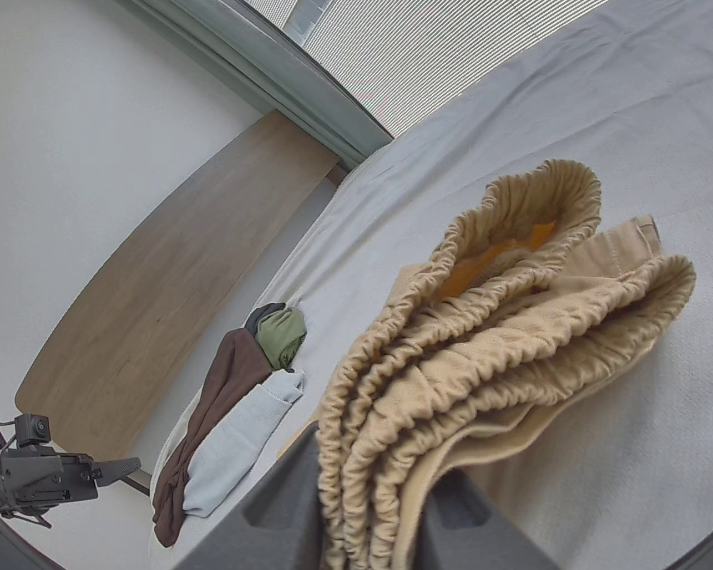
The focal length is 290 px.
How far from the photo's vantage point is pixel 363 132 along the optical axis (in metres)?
1.10

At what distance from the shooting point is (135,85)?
2.863 ft

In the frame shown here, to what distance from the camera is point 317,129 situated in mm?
1137

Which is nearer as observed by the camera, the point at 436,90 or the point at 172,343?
the point at 172,343

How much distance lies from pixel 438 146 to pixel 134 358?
100.4 centimetres

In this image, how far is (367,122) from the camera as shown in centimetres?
107.2

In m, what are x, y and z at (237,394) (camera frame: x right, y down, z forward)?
(-0.175, 0.162, 0.395)

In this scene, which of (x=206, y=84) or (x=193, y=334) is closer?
(x=193, y=334)

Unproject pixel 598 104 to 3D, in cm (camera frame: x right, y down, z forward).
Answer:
(26.1, -19.2, 21.5)

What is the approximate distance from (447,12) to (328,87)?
0.53 m

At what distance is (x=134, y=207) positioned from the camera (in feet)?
2.77

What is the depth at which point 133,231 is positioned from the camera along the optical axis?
31.34 inches

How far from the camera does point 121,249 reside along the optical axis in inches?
30.26

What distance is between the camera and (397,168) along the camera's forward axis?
69.0cm

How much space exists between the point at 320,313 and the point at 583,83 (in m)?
0.51

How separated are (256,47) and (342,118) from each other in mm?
461

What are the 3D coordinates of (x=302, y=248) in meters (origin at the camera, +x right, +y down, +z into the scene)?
(-0.178, -0.120, 0.928)

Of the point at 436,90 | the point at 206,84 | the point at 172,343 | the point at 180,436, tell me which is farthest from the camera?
the point at 206,84

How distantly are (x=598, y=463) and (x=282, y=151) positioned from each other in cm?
129.4

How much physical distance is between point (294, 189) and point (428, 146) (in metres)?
0.66

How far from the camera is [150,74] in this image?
0.91 meters

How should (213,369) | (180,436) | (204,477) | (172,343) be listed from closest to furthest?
(204,477) → (213,369) → (180,436) → (172,343)
